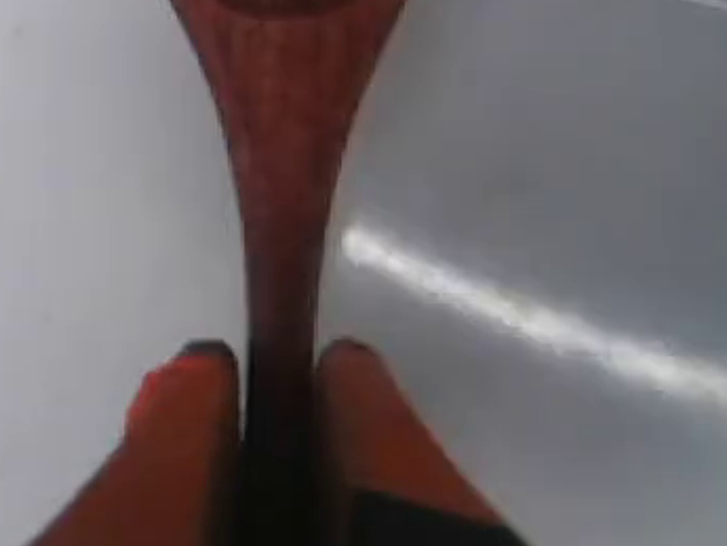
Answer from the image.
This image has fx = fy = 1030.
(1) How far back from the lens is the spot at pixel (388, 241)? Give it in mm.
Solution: 145 millimetres
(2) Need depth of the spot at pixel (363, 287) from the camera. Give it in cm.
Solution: 14.4 centimetres
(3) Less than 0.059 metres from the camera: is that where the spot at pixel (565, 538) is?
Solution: No
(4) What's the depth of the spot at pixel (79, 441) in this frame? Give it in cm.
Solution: 14.3 centimetres
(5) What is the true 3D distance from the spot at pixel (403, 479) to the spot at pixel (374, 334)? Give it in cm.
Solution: 5.4 centimetres
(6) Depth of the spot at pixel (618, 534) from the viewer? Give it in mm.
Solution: 139 millimetres
